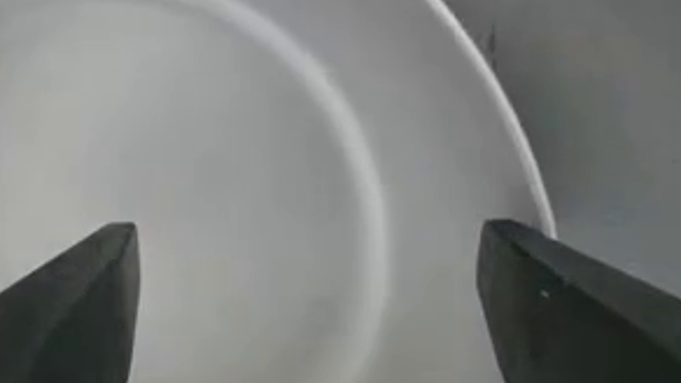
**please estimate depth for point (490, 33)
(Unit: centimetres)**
~16.1 cm

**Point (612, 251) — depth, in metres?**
~0.173 m

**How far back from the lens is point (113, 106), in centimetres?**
~15.9 cm

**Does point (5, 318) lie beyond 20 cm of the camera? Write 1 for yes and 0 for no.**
0

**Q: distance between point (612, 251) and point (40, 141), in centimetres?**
~12.6 cm

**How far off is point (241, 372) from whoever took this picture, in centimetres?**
~17.5 cm

